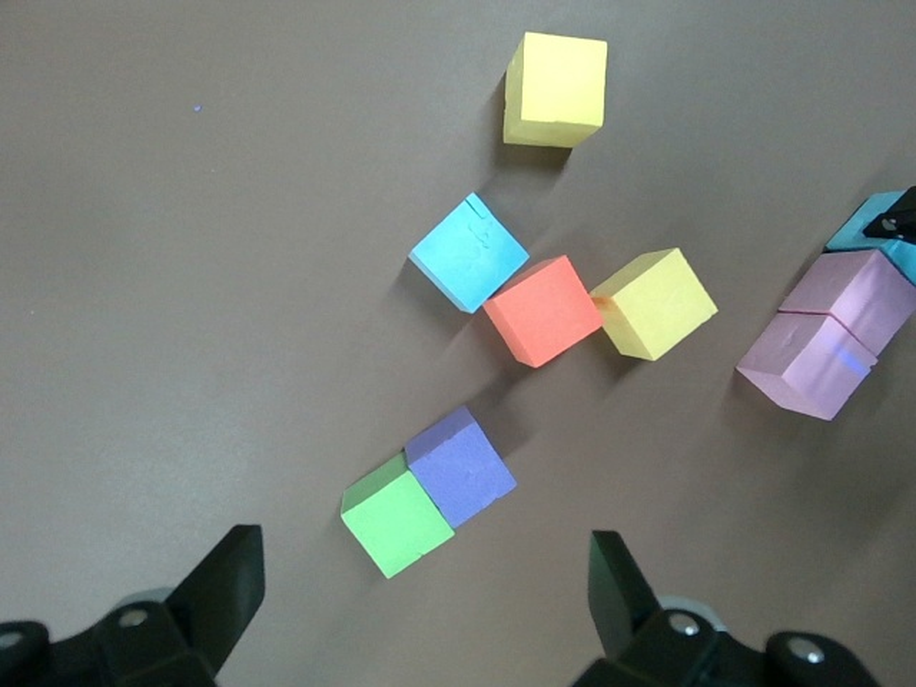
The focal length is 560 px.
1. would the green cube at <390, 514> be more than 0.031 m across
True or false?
true
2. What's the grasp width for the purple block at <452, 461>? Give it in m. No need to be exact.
0.06
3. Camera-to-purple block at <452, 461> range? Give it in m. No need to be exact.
0.40
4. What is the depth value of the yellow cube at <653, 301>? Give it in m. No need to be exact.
0.41
